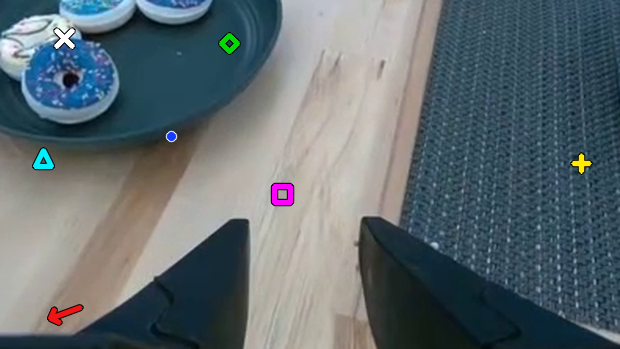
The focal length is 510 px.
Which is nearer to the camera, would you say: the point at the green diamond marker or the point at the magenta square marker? The point at the magenta square marker.
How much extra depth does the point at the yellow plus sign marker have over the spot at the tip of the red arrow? 61 millimeters.
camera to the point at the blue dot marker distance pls 265 millimeters.
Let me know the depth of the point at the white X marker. 268 millimeters.
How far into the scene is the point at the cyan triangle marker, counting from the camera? 253 millimeters.
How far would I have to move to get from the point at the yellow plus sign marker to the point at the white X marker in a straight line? 279 millimeters.
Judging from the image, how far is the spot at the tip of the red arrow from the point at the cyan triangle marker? 90 millimeters.
